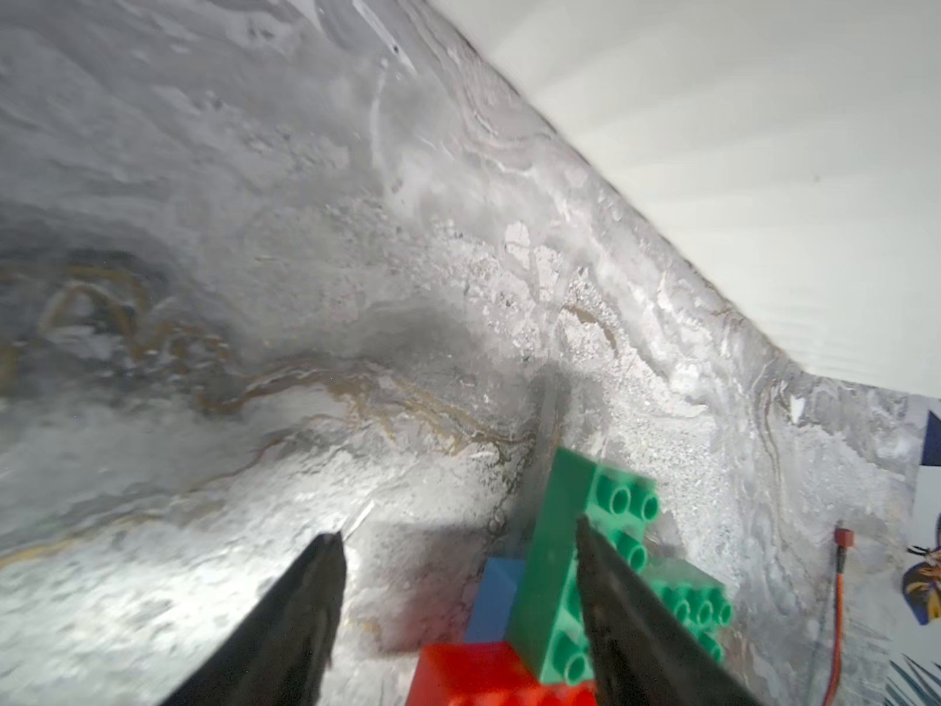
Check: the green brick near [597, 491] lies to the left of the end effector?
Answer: No.
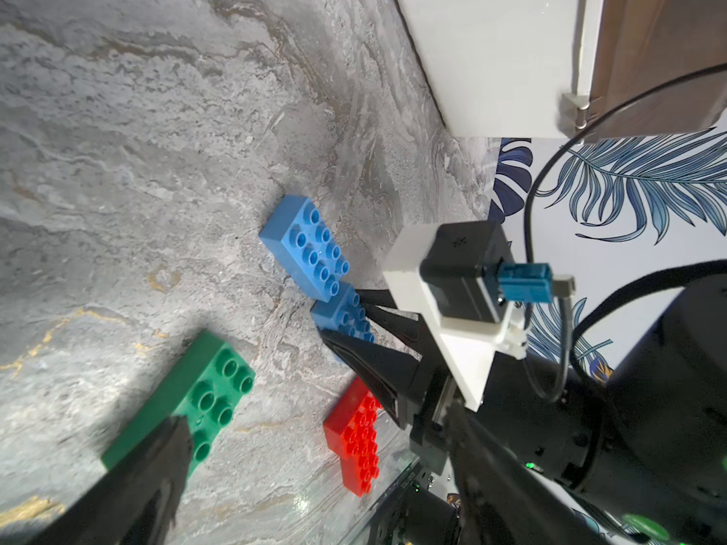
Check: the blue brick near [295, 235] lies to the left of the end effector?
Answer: Yes.
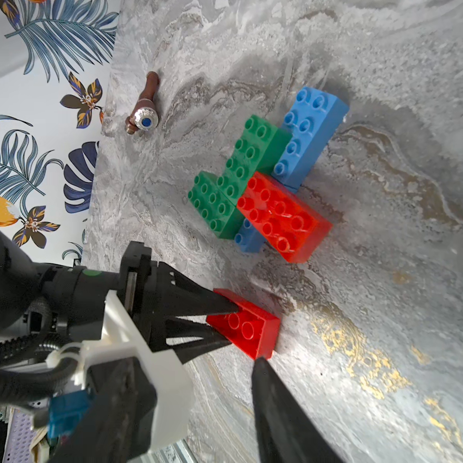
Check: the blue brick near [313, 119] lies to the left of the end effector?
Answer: No.
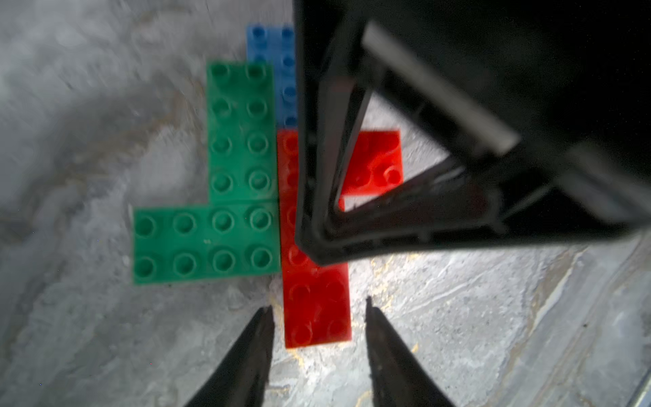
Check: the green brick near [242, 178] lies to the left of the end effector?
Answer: Yes.
